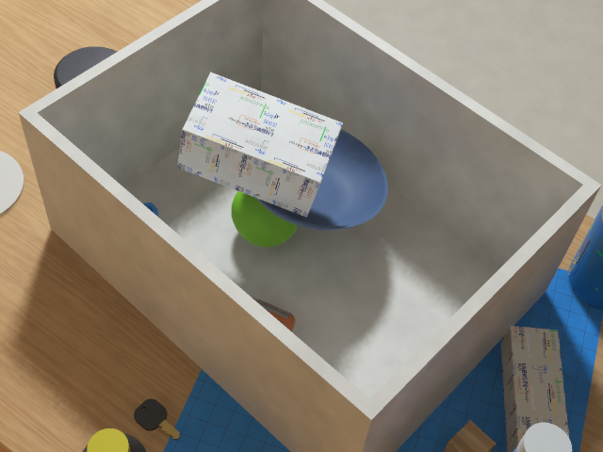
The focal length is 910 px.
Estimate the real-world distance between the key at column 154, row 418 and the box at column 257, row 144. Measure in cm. 25.7
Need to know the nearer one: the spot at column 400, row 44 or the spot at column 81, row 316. spot at column 81, row 316
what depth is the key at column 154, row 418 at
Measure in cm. 79.8
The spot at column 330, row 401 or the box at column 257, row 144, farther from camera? box at column 257, row 144
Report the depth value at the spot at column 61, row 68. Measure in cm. 99.9
